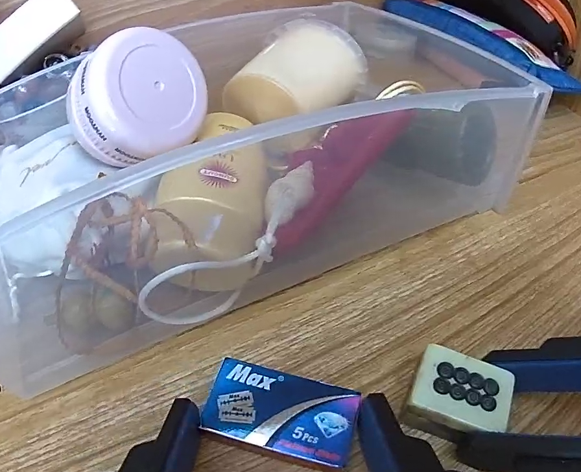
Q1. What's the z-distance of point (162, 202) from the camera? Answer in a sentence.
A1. It's about 100 mm away.

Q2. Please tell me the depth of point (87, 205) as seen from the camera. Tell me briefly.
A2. 87 mm or so.

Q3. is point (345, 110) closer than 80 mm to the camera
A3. No.

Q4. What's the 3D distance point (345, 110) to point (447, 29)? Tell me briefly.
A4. About 292 mm.

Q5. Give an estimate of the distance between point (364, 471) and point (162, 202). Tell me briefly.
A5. Looks like 98 mm.

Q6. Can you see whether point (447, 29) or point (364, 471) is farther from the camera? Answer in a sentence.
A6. Point (447, 29) is farther.

